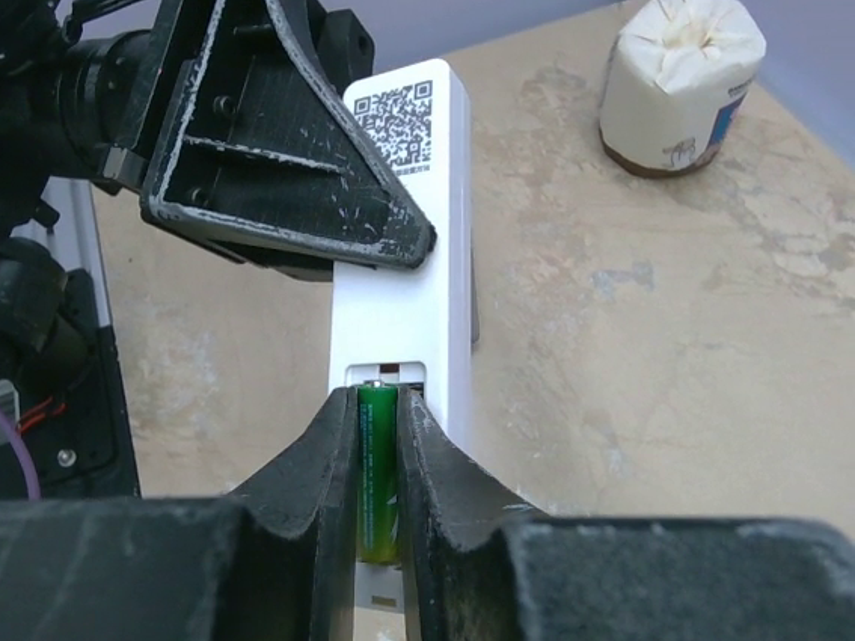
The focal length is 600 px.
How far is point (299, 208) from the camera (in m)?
0.167
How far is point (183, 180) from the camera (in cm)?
17.3
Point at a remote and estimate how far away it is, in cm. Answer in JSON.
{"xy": [400, 315], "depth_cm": 15.5}
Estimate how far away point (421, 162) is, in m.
0.161
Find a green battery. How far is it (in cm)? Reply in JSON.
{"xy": [376, 480], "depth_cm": 13.8}
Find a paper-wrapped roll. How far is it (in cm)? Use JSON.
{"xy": [682, 65], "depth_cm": 47.6}
